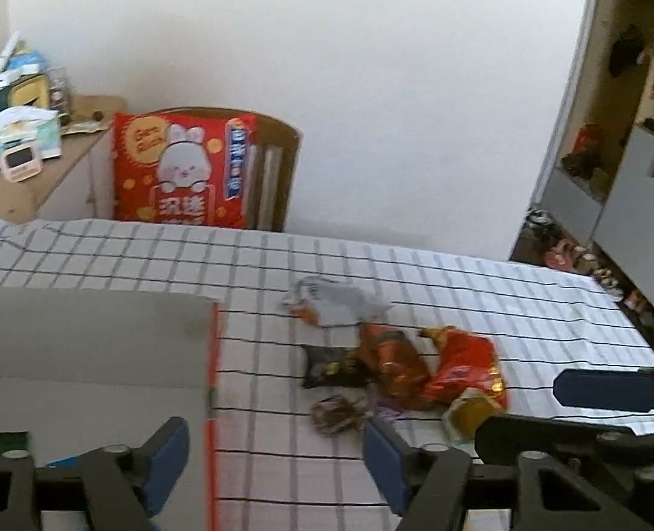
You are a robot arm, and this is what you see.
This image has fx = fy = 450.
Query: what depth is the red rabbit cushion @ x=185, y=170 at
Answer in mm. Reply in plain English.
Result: The distance between the lens and the red rabbit cushion @ x=185, y=170 is 1068 mm.
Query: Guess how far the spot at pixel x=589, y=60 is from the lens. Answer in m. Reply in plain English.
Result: The range from the camera to the spot at pixel x=589, y=60 is 2.528 m.
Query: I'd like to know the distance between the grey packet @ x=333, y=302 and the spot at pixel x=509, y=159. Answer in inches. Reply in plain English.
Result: The straight-line distance between the grey packet @ x=333, y=302 and the spot at pixel x=509, y=159 is 42.8 in.
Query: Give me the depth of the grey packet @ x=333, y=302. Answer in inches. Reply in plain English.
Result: In camera coordinates, the grey packet @ x=333, y=302 has a depth of 20.9 in.
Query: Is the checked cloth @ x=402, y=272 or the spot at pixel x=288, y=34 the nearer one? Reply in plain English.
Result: Measured from the camera, the closer of the checked cloth @ x=402, y=272 and the spot at pixel x=288, y=34 is the checked cloth @ x=402, y=272.
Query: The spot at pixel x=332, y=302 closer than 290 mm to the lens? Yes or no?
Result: No
